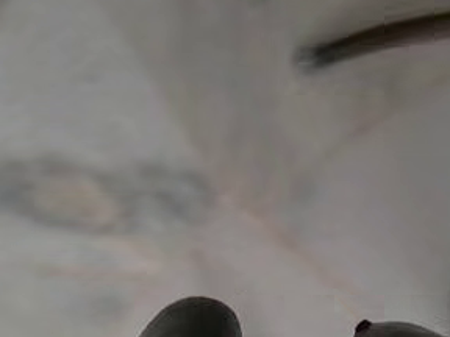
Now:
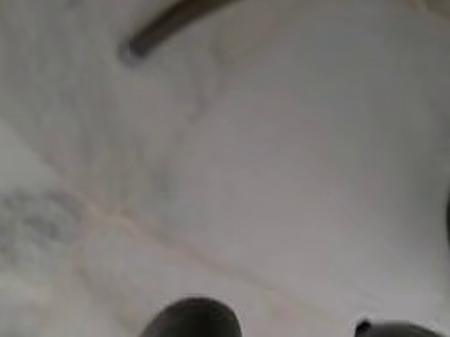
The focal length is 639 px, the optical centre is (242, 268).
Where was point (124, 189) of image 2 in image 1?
[260, 189]
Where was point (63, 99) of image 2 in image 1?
[224, 89]
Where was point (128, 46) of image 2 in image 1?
[305, 56]
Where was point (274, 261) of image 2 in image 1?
[390, 295]
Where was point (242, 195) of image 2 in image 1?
[376, 225]
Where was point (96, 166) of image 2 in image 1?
[239, 160]
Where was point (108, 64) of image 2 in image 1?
[278, 68]
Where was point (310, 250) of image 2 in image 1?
[428, 293]
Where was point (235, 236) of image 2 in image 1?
[358, 261]
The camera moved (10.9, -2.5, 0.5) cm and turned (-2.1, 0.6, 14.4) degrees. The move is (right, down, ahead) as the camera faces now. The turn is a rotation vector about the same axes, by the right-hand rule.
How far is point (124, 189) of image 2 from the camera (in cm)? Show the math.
In image 1: (260, 189)
Lens distortion: small
Corrected for the turn = (260, 189) rotated by (2.1, -0.6, -14.4) degrees = (230, 164)
Shift in x = 230 - 124 = 106 px
Pixels from centre = 230 - 242 = -12 px
Depth = (focal length * move right - pixels from centre * move ahead) / shift = (639 * 10.9 - (-12) * 0.5) / 106 = (6965.1 - (-6)) / 106 = 6971.1 / 106 = 65.8 cm
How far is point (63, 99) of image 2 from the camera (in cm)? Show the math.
In image 1: (224, 89)
Lens distortion: small
Corrected for the turn = (224, 89) rotated by (2.1, -0.6, -14.4) degrees = (170, 75)
Shift in x = 170 - 63 = 107 px
Pixels from centre = 170 - 242 = -72 px
Depth = (focal length * move right - pixels from centre * move ahead) / shift = (639 * 10.9 - (-72) * 0.5) / 107 = (6965.1 - (-36)) / 107 = 7001.1 / 107 = 65.4 cm
